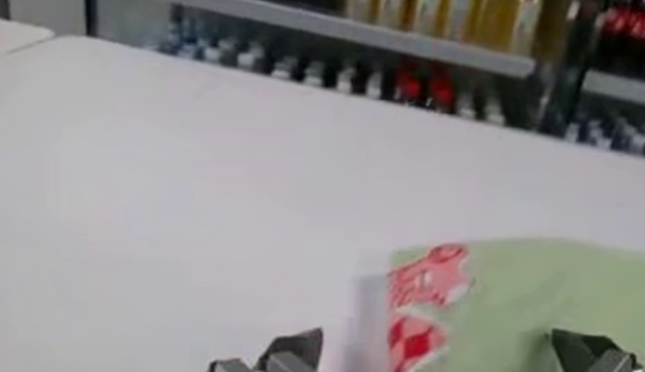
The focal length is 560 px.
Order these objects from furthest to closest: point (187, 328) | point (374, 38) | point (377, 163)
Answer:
point (374, 38) → point (377, 163) → point (187, 328)

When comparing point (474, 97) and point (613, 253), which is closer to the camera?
point (613, 253)

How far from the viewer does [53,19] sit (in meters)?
2.026

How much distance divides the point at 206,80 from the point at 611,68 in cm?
101.0

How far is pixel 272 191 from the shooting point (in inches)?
15.13

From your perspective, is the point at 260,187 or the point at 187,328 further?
the point at 260,187

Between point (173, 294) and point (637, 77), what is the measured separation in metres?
1.205

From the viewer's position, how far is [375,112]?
51.7 centimetres

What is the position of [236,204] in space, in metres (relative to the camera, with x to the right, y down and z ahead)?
(-0.052, 0.012, 0.366)

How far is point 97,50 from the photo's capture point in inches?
21.44

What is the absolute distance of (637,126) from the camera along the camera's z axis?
1343 mm

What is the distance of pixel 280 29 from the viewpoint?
4.912ft

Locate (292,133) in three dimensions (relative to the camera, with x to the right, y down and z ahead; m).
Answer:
(-0.022, -0.042, 0.458)

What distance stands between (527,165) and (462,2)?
80.2 centimetres

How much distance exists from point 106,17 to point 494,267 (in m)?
1.158

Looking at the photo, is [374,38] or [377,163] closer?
[377,163]

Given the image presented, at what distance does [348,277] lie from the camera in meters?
0.318

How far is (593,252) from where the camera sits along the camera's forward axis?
360 millimetres

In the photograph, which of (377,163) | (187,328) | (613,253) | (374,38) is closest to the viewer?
(187,328)

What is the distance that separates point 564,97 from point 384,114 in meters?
0.756

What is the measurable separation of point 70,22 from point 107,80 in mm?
1717

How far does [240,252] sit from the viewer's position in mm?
328

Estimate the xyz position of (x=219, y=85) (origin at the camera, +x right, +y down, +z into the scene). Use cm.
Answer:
(-8.9, -8.9, 51.8)
